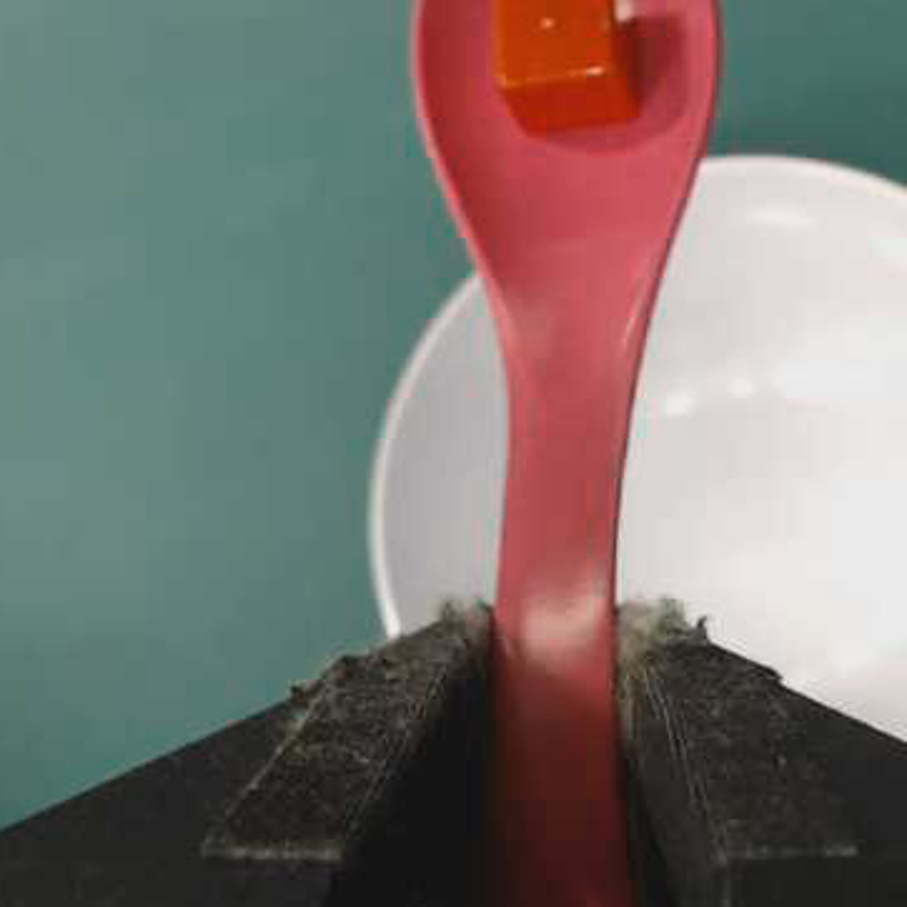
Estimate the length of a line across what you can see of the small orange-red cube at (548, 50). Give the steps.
True span ≈ 1.3 cm
Edges: (493, 54), (626, 46)
Span in pixels = √((626 − 493)² + (54 − 46)²) = 133 px
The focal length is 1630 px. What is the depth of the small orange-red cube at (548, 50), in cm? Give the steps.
Distance from the camera = focal length × true span / span in pixels = 1630 × 1.3 / 133 = 15.9 cm
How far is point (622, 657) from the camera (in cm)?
13.8
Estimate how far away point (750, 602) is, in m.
0.381
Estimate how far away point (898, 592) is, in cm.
36.6
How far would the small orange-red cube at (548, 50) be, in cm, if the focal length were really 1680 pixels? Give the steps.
Distance from the camera = focal length × true span / span in pixels = 1680 × 1.3 / 133 = 16.4 cm
